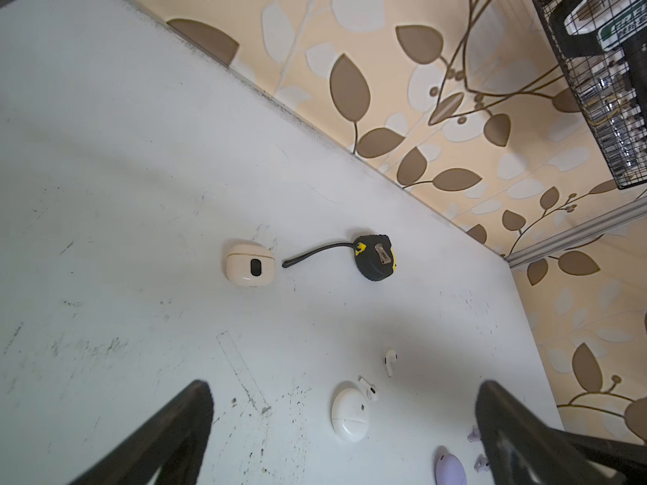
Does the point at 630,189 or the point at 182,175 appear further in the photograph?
the point at 630,189

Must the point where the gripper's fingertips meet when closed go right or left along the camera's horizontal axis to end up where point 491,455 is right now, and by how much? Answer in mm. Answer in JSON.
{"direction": "right", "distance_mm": 47}

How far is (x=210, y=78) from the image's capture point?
42.4cm

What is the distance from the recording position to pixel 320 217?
1.414ft

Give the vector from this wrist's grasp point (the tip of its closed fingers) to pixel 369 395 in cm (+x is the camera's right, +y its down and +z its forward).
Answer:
(5.4, 13.2, 24.9)

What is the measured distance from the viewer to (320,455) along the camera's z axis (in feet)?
0.927

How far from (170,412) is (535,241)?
1021 mm

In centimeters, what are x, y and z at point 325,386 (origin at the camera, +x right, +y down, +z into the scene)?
(0.4, 15.8, 31.8)

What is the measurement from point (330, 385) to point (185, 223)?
239 mm

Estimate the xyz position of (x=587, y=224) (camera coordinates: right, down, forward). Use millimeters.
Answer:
(763, -48, 716)

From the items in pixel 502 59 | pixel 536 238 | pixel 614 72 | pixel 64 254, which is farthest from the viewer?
pixel 536 238

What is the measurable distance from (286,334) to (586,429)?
812mm

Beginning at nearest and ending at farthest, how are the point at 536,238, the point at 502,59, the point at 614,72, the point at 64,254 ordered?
the point at 64,254
the point at 614,72
the point at 502,59
the point at 536,238

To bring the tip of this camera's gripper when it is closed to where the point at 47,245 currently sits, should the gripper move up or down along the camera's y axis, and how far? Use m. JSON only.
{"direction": "up", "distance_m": 0.049}

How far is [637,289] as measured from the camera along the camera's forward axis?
0.610m

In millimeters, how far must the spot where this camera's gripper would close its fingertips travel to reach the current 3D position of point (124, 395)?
216

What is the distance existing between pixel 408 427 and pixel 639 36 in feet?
1.652

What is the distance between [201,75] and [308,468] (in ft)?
1.618

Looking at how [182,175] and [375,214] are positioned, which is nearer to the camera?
[182,175]

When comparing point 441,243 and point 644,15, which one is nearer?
point 644,15

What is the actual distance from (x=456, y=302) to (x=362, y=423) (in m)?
0.358

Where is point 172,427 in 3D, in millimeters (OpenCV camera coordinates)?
(-41, 47, 77)

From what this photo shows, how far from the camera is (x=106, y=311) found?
24.1cm

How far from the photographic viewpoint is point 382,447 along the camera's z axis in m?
0.325

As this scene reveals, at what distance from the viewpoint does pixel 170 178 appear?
32.1cm

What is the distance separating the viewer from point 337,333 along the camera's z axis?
1.174 feet

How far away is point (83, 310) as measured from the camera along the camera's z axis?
23.3cm
